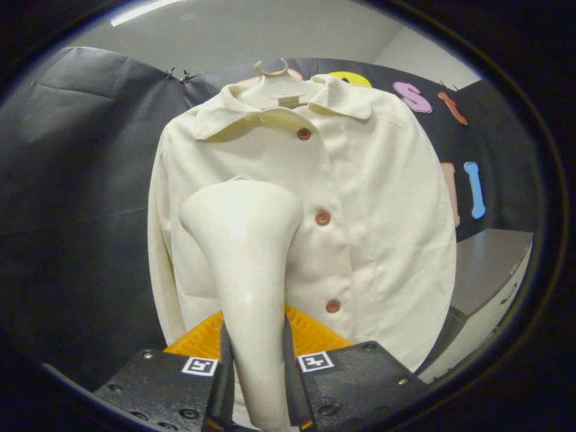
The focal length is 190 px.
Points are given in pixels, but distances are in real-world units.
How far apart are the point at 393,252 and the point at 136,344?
1.854ft

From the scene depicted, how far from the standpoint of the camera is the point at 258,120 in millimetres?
199

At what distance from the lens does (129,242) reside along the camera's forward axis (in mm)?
332

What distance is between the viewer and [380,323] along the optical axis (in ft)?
0.542

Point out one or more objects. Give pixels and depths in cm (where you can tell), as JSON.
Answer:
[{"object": "garment steamer", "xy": [246, 264]}, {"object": "grey cabinet", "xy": [488, 270]}, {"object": "hanger", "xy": [273, 75]}, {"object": "cream button-front shirt", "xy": [368, 228], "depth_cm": 18.5}]

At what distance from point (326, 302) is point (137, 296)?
16.59 inches

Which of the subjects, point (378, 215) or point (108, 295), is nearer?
point (378, 215)

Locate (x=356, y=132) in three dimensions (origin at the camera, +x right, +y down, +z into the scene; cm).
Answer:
(8.4, -11.1, 19.8)

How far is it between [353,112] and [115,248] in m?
0.539

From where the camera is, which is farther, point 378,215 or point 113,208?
point 113,208

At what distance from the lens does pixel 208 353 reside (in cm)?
6.5

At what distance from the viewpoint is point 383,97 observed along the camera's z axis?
225 millimetres

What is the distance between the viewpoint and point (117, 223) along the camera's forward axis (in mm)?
320

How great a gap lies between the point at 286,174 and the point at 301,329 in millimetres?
162

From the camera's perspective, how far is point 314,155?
0.194 m

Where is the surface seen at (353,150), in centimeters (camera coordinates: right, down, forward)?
(7.6, -8.3, 19.6)

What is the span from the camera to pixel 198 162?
0.654 feet

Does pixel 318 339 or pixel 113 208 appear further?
pixel 113 208
